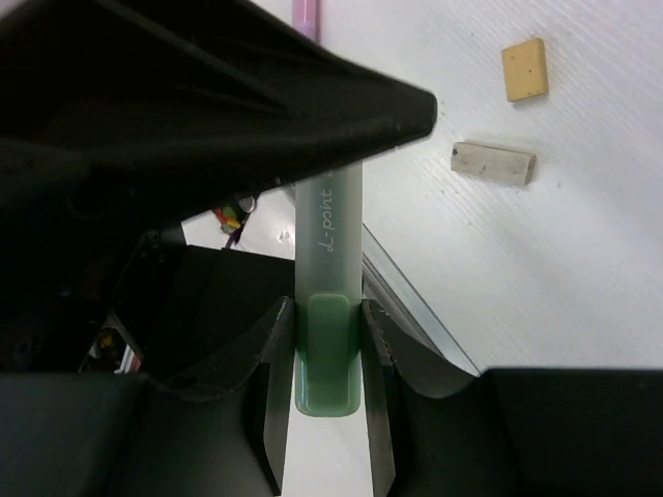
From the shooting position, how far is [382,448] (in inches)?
2.96

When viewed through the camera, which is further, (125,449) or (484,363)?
(484,363)

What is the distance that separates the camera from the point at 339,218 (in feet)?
0.464

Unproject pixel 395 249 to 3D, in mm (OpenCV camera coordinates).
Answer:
(59, 2, 360)

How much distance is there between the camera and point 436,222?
32.5 centimetres

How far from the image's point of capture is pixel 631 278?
24.4cm

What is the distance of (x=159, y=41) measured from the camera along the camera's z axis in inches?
3.18

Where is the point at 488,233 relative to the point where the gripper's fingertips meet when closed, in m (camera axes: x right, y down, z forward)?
(0.117, -0.031, 0.149)

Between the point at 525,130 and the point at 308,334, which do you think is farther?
the point at 525,130

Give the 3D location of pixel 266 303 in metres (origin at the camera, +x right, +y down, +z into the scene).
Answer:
(-0.025, 0.023, 0.166)

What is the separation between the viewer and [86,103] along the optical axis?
80 mm

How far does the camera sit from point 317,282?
0.142 m

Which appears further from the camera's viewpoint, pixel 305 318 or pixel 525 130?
pixel 525 130

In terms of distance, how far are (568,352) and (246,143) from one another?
0.947ft

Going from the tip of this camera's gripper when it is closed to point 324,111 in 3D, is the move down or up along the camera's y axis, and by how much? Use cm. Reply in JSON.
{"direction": "up", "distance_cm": 5.0}

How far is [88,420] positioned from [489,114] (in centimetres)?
29.5

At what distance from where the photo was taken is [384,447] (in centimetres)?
7.1

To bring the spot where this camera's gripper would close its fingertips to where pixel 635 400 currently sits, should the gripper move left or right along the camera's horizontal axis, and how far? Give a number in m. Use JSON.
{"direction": "right", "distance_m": 0.024}

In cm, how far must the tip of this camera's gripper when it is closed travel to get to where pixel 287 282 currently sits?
2.9

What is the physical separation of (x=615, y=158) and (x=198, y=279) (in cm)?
23.9

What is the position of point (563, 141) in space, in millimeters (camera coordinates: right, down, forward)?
(146, -65, 250)

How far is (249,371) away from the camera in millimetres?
78

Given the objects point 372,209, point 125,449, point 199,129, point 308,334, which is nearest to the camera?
point 125,449

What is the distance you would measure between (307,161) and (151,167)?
29 millimetres

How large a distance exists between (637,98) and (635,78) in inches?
0.43

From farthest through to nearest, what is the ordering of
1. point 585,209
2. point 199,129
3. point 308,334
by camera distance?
point 585,209 → point 308,334 → point 199,129

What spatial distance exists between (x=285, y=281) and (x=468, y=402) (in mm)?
139
